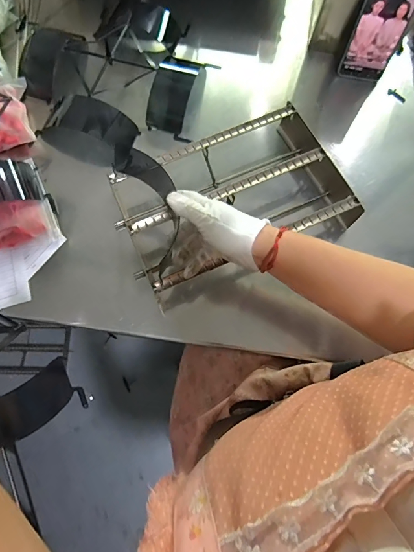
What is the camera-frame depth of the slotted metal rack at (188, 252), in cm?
53.5
